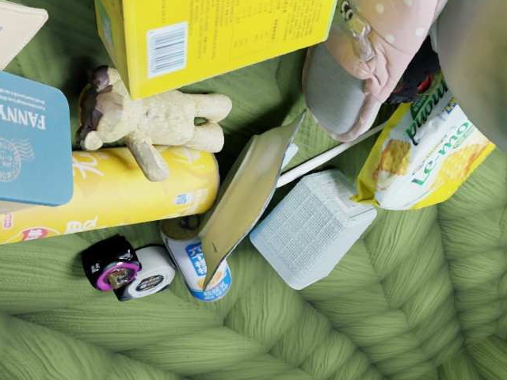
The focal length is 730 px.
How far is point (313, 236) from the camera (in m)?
0.802
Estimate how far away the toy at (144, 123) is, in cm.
58.3
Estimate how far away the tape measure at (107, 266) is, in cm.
76.0
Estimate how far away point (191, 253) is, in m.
0.768
